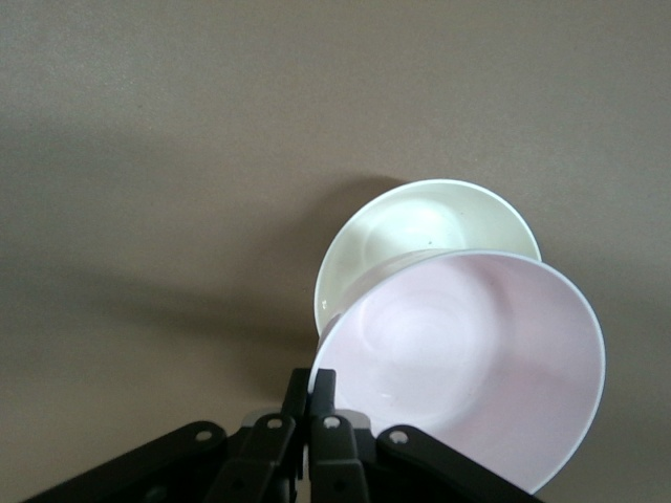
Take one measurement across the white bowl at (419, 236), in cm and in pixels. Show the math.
Actual span ≈ 11.3 cm
Opposite edges: (317, 279), (513, 207)
Span in the image = sqrt((513 - 317)^2 + (279 - 207)^2) = 209 px
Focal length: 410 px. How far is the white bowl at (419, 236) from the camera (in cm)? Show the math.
Depth = focal length * actual span / span in the image = 410 * 11.3 / 209 = 22.2 cm
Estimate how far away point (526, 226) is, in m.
0.224
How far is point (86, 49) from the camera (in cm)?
19.6
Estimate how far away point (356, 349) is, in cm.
18.8
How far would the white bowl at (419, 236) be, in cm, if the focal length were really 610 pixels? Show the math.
Depth = focal length * actual span / span in the image = 610 * 11.3 / 209 = 33.0 cm
